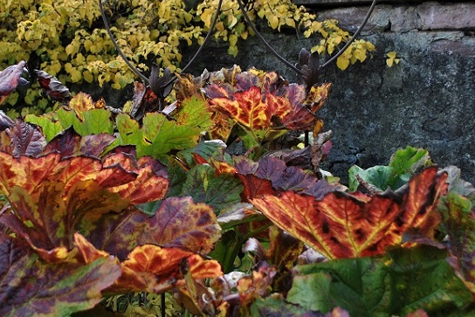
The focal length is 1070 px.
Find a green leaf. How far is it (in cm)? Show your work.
Pixel: (390, 171)
Opposite edges: (349, 184), (428, 156)
Span in the image = sqrt((428 - 349)^2 + (184 - 156)^2) = 84 px
Real span: about 15.4 cm
Depth = focal length * real span / span in the image = 1070 * 15.4 / 84 = 196.2 cm
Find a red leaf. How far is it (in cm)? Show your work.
Pixel: (355, 217)
Opposite edges: (273, 222), (436, 204)
Span in the image = sqrt((436 - 273)^2 + (222 - 204)^2) = 164 px
Real span: about 22.7 cm
Depth = focal length * real span / span in the image = 1070 * 22.7 / 164 = 148.1 cm
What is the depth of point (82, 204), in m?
1.59
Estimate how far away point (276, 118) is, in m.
2.35
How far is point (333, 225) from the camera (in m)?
1.50
